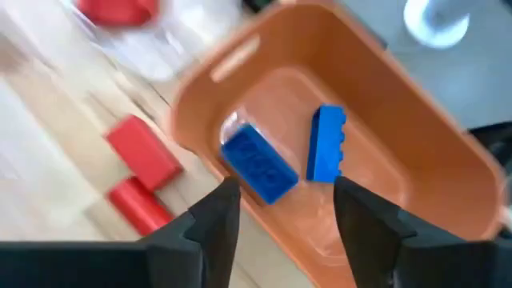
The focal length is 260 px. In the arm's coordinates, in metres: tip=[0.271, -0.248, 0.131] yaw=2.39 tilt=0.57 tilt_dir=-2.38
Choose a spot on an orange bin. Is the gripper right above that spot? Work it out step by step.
Orange bin: at (416, 152)
Going straight down, the gripper lands at: (269, 195)
Gap right in the image ~ 0.124 m
Gap up in the image ~ 0.036 m
Image right, in the arm's axes = (cos(yaw), sin(yaw)) = (cos(2.39), sin(2.39)) = (-0.731, 0.683)
Image up, in the arm's axes = (-sin(yaw), cos(yaw)) = (-0.683, -0.731)
Move = gap right * image right + gap up * image up = 0.124 * (-0.731, 0.683) + 0.036 * (-0.683, -0.731) = (-0.115, 0.058) m
New position = tip + move = (0.271, -0.248) + (-0.115, 0.058) = (0.156, -0.190) m
Length of the move = sqrt((-0.115)**2 + 0.058**2) = 0.129 m
Lined up (within 0.02 m)? 0.129 >= 0.02, so no
